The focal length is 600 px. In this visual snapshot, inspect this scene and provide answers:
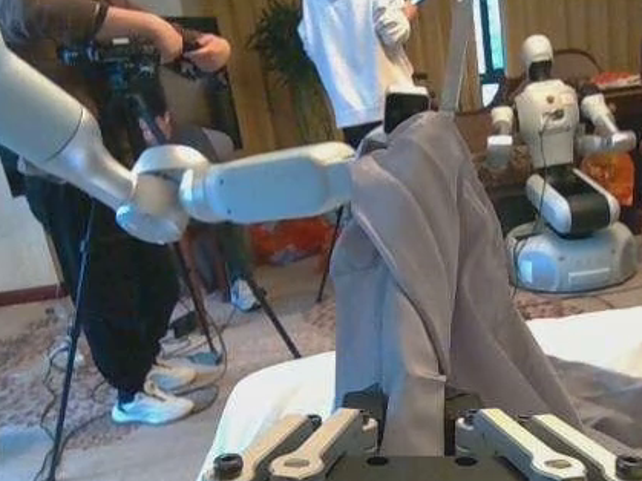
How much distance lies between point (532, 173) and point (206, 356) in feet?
5.814

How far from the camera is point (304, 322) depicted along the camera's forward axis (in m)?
2.783

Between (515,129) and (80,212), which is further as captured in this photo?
(515,129)

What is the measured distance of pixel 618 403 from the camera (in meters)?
0.544

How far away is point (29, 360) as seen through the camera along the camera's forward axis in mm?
2886

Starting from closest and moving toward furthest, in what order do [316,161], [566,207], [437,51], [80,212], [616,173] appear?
[316,161]
[80,212]
[566,207]
[616,173]
[437,51]

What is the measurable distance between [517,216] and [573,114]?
59.8 cm

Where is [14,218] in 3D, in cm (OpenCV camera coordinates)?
(-187.3, -13.2, 385.7)

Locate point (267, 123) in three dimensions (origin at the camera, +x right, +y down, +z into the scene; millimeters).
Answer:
(-429, -954, 5004)

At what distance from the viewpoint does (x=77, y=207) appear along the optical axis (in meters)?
1.820

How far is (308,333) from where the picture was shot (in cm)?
264.6

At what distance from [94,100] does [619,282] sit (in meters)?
2.146

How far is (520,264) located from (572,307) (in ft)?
1.096

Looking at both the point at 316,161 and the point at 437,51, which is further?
the point at 437,51

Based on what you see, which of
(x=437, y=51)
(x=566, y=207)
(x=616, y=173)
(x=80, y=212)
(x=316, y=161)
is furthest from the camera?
(x=437, y=51)

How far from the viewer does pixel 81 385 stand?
98.36 inches

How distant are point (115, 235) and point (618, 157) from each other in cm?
242.2

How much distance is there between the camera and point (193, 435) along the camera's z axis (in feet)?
6.338

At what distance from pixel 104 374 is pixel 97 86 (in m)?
0.911

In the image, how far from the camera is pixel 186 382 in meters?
2.294

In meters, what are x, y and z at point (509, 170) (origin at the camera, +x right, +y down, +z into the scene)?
(0.955, -0.353, 2.977)

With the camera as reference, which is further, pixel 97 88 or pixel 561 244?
pixel 561 244

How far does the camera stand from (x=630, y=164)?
2.963 metres
